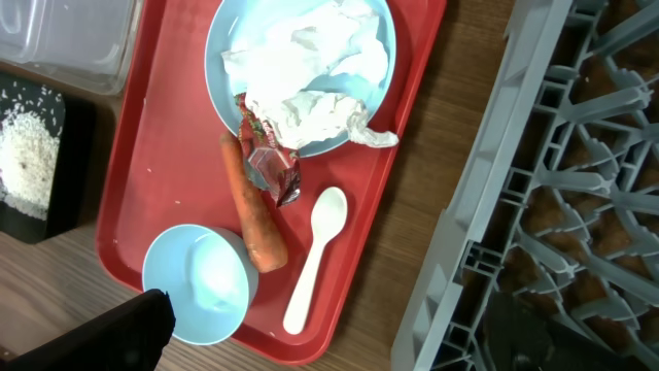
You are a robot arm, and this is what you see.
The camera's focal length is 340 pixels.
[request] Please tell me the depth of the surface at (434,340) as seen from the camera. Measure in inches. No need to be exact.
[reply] 8
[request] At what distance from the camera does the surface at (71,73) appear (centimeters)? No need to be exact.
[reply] 39
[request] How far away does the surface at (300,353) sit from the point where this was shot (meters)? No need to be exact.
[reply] 0.34
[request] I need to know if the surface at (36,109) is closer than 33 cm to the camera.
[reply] no
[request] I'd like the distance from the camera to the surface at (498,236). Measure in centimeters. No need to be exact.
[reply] 28
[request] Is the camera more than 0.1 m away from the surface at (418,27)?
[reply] yes
